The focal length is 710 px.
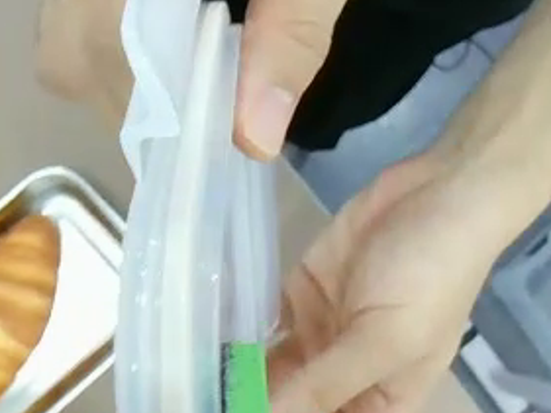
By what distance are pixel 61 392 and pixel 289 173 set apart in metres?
0.23

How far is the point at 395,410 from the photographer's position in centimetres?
27.3

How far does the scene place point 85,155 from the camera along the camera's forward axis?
509 mm

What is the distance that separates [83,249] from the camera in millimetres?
501

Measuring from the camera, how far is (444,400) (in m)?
0.54

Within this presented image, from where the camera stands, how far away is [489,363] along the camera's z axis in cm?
146.3

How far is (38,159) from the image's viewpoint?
0.50 metres

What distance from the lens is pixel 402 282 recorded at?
0.26 metres

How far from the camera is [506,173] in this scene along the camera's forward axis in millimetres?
276

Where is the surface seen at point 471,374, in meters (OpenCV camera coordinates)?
(0.420, 0.353, 1.453)

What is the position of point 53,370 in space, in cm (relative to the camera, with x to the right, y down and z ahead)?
(-15.9, 11.8, 48.9)

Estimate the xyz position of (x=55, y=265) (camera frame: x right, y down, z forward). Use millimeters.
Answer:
(-152, 40, 478)

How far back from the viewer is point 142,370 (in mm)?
107

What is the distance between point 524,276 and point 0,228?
4.101ft
